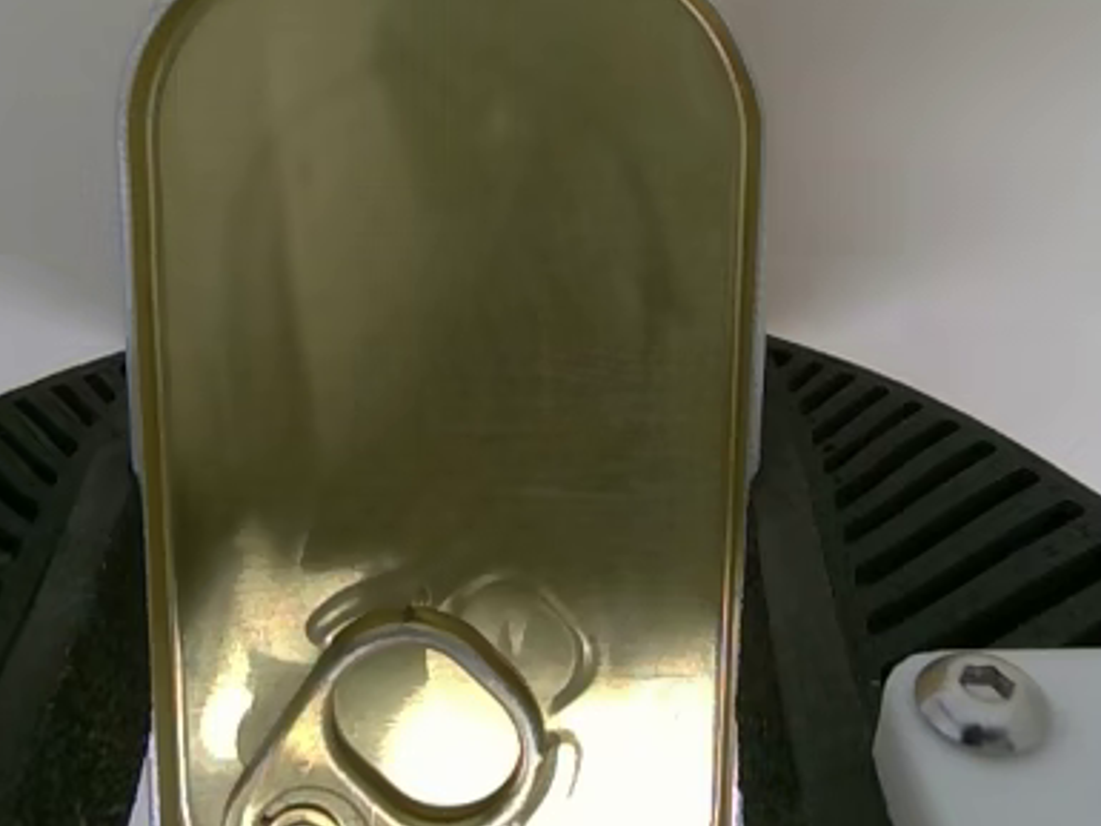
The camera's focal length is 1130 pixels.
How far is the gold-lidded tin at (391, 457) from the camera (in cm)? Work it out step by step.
True size: about 5.2 cm
Edges: (135, 457), (756, 457)
Apparent size = 756 - 135 = 621 px
Distance from the camera = focal length * true size / apparent size = 1130 * 5.2 / 621 = 9.5 cm
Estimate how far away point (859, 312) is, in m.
0.150
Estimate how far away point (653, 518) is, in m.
0.095
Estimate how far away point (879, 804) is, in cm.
6.3
